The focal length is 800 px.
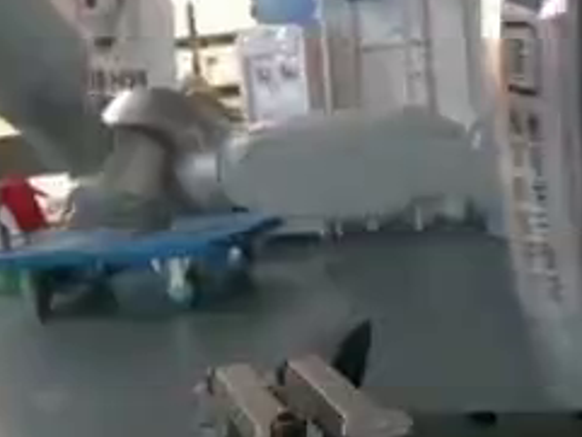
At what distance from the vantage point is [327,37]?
3.811 m

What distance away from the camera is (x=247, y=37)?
3684 mm

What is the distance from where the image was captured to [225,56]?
5793 mm

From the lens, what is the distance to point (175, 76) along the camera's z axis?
3.920 metres

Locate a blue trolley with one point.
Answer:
(117, 252)

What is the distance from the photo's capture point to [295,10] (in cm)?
366.1

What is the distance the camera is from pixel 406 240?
3.347m

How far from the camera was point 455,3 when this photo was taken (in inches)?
149.82
